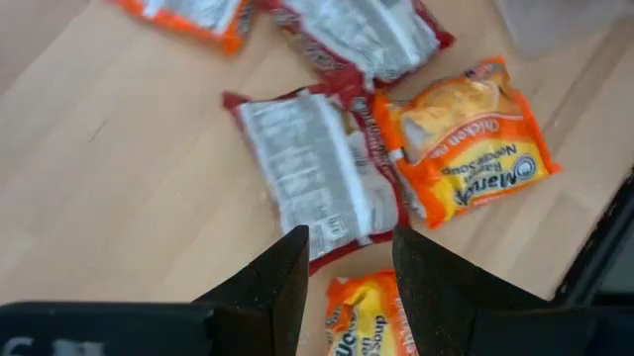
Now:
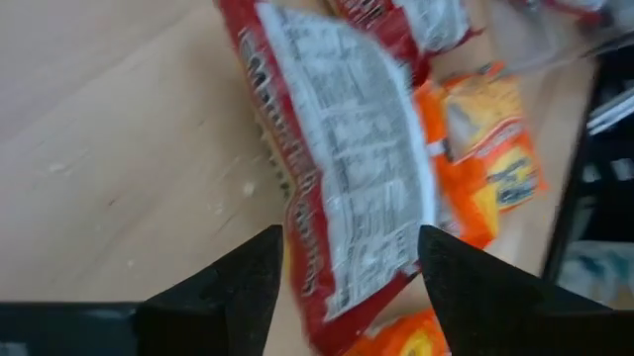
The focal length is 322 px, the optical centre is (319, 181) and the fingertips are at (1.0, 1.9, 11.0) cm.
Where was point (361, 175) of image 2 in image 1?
[293, 189]
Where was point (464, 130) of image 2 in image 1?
[418, 138]
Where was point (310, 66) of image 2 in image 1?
[266, 133]
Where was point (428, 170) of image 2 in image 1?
[357, 179]
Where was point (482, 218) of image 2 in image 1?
[440, 204]
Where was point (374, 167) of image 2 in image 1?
[302, 184]
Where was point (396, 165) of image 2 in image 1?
[321, 180]
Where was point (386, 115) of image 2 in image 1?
[313, 151]
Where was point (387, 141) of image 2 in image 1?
[312, 167]
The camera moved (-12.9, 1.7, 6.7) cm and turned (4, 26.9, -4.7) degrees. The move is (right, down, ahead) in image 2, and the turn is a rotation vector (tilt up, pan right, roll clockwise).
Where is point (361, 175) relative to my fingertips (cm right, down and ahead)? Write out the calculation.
In image 1: (293, 189)
Lens distortion: small
Without the rotation = (293, 189) rotated by (-4, -26.9, 4.7) degrees = (119, 206)
Disparity in x = 119 - 361 = -242 px
Pixels from centre = 119 - 319 = -200 px
Depth = (focal length * move right - pixels from centre * move ahead) / disparity = (322 * (-12.9) - (-200) * 6.7) / (-242) = (-4153.8 - (-1340)) / (-242) = -2813.8 / (-242) = 11.6 cm
Right of the camera = (x - centre x) * depth / focal length = (361 - 319) * 11.6 / 322 = 1.5 cm
Down from the camera = (y - centre y) * depth / focal length = (175 - 181) * 11.6 / 322 = -0.2 cm
From the fingertips = (right, down, depth) - fingertips = (1.5, -0.2, 11.6) - (1.0, 1.9, 11.0) = (0.5, -2.1, 0.6) cm
Between the fingers? maybe
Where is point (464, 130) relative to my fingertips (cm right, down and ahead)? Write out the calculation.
In image 1: (418, 138)
Lens distortion: small
Without the rotation = (418, 138) rotated by (-4, -26.9, 4.7) degrees = (265, 164)
Disparity in x = 265 - 464 = -199 px
Pixels from centre = 265 - 319 = -54 px
Depth = (focal length * move right - pixels from centre * move ahead) / disparity = (322 * (-12.9) - (-54) * 6.7) / (-199) = (-4153.8 - (-361.8)) / (-199) = -3792 / (-199) = 19.1 cm
Right of the camera = (x - centre x) * depth / focal length = (464 - 319) * 19.1 / 322 = 8.6 cm
Down from the camera = (y - centre y) * depth / focal length = (130 - 181) * 19.1 / 322 = -3.0 cm
From the fingertips = (right, down, depth) - fingertips = (8.6, -3.0, 19.1) - (1.0, 1.9, 11.0) = (7.6, -4.9, 8.1) cm
Between the fingers? no
